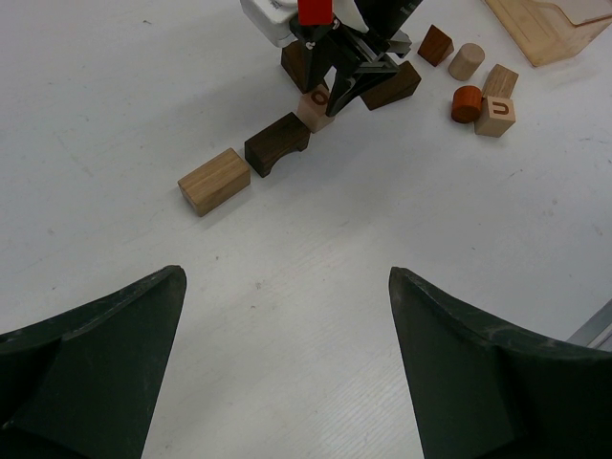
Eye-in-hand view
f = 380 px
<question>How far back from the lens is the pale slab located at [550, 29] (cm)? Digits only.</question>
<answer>43.4</answer>
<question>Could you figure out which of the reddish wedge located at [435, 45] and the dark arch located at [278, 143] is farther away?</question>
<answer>reddish wedge</answer>
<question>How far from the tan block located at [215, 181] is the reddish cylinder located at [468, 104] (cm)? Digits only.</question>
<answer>28.0</answer>
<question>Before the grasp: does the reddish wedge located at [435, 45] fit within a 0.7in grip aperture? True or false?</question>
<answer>False.</answer>
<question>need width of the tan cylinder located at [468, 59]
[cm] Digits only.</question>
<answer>2.9</answer>
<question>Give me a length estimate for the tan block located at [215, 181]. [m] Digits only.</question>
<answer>0.063</answer>
